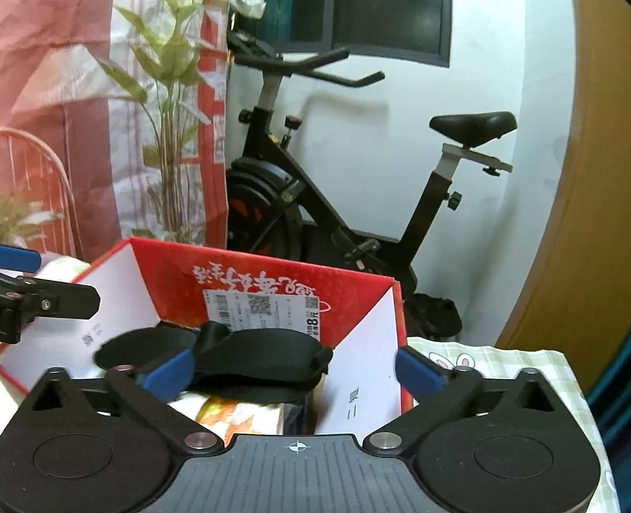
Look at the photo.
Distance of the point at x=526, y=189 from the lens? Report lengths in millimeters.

approximately 740 millimeters

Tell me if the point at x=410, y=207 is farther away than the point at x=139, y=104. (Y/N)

Y

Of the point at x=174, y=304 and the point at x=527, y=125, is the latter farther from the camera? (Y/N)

Y

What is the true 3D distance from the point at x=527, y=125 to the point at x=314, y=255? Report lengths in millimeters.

approximately 856 millimeters

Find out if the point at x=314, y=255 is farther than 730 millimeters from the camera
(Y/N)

Y

